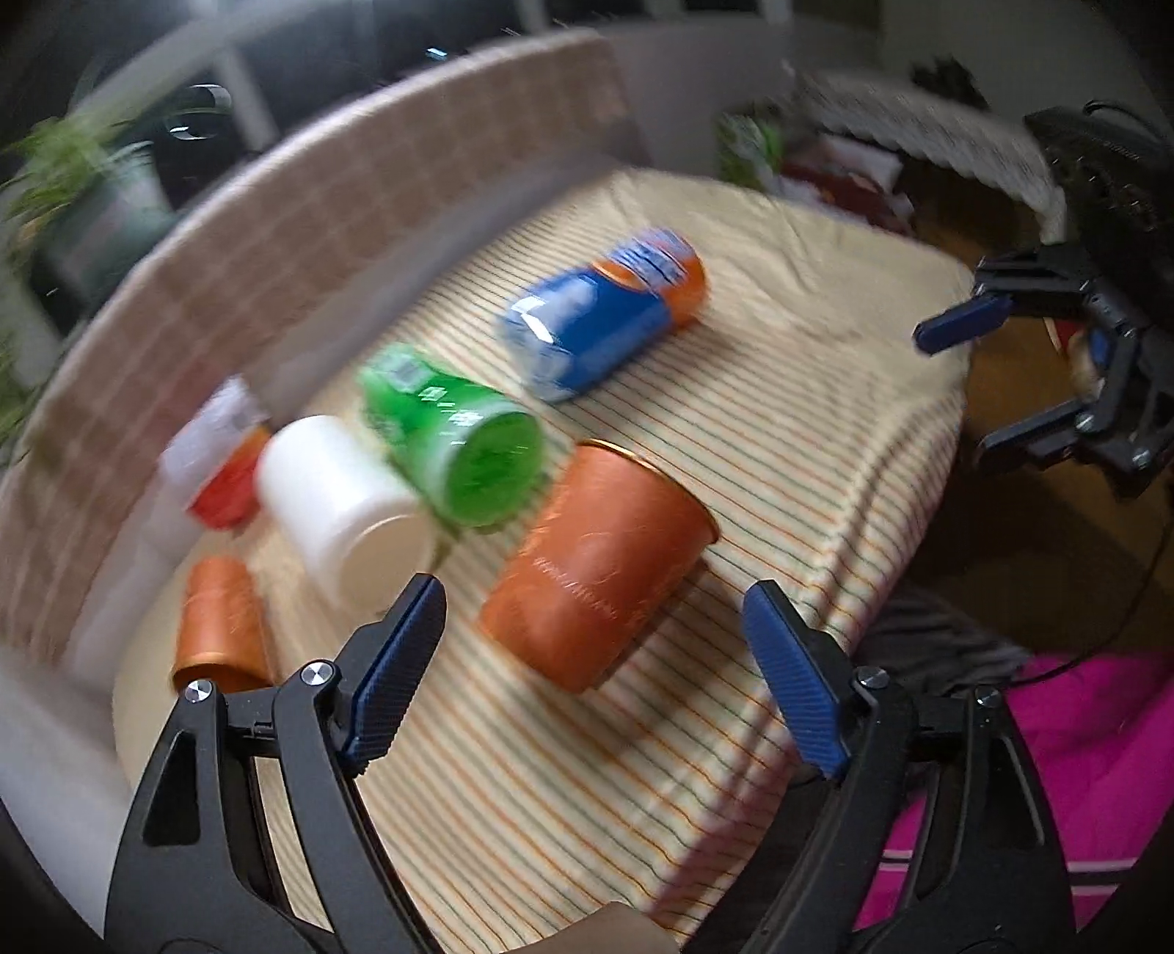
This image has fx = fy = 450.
teleop here, will the large orange cup at pixel (599, 566) fit between the pads at 10 cm open? Write 1 for yes and 0 for no.
1
Teleop here, how wide is the green cup at pixel (456, 434) so I can set the jaws?
5.9 cm
please estimate depth for the green cup at pixel (456, 434)
19.4 cm
Need to know the nearer one: the smaller orange cup at pixel (217, 624) or the cushioned backrest at pixel (294, 221).
The smaller orange cup
whats closer to the camera the white cup at pixel (338, 500) or the striped cloth at pixel (808, 412)
The white cup
